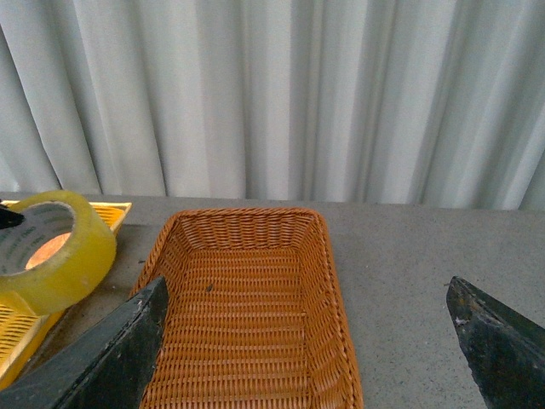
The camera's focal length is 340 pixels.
Of the two objects the yellow woven tray at (18, 351) and the tape, which is at the greater distance from the gripper's fingertips? -> The yellow woven tray
In the frame, are the gripper jaws left or right of the basket at (256, 336)? -> Right
Would the fingertips end up beyond the basket at (256, 336) if the gripper moved forward exactly 10 cm? -> No
